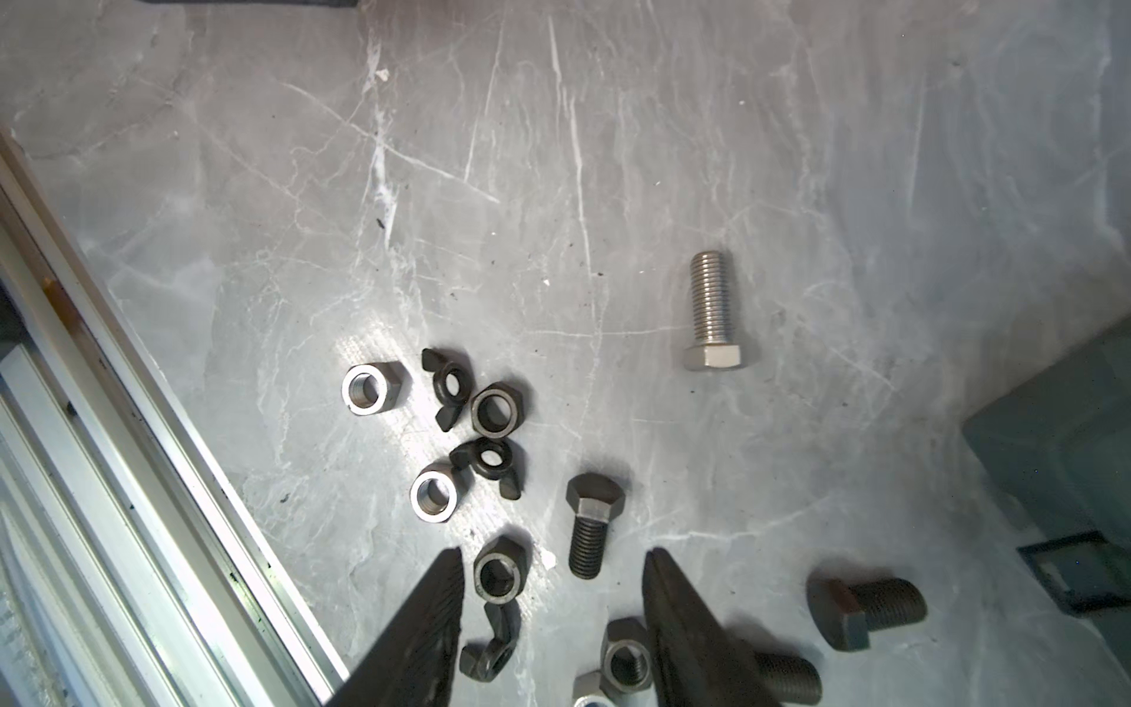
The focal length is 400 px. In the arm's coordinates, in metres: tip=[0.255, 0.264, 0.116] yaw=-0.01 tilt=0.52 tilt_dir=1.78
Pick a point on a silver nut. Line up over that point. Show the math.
Silver nut: pixel (371, 384)
Going straight down, the gripper lands at: (574, 460)
Offset right in the picture ≈ -0.105 m
Offset up in the picture ≈ 0.035 m
Picture right, in the arm's axes = (cos(yaw), sin(yaw)) = (cos(-0.01), sin(-0.01)) = (1.000, -0.010)
Picture up, in the arm's axes = (-sin(yaw), cos(yaw)) = (0.010, 1.000)
Move = offset right · picture right + offset up · picture up = -0.105 · (1.000, -0.010) + 0.035 · (0.010, 1.000) = (-0.105, 0.036) m
New position = tip + move = (0.255, 0.264) + (-0.105, 0.036) = (0.150, 0.300) m
Distance to move = √((-0.105)² + 0.036²) = 0.111 m
Already lined up (within 0.02 m)? 0.111 ≥ 0.02, so no
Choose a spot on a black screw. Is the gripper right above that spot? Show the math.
Black screw: pixel (881, 605)
Going straight down, the gripper lands at: (574, 460)
Offset right in the picture ≈ 0.131 m
Offset up in the picture ≈ -0.050 m
Picture right, in the arm's axes = (cos(yaw), sin(yaw)) = (cos(-0.01), sin(-0.01)) = (1.000, -0.010)
Picture up, in the arm's axes = (-sin(yaw), cos(yaw)) = (0.010, 1.000)
Move = offset right · picture right + offset up · picture up = 0.131 · (1.000, -0.010) + (-0.050) · (0.010, 1.000) = (0.131, -0.051) m
New position = tip + move = (0.255, 0.264) + (0.131, -0.051) = (0.386, 0.213) m
Distance to move = √(0.131² + (-0.051)²) = 0.141 m
Lined up (within 0.02 m)? 0.141 ≥ 0.02, so no
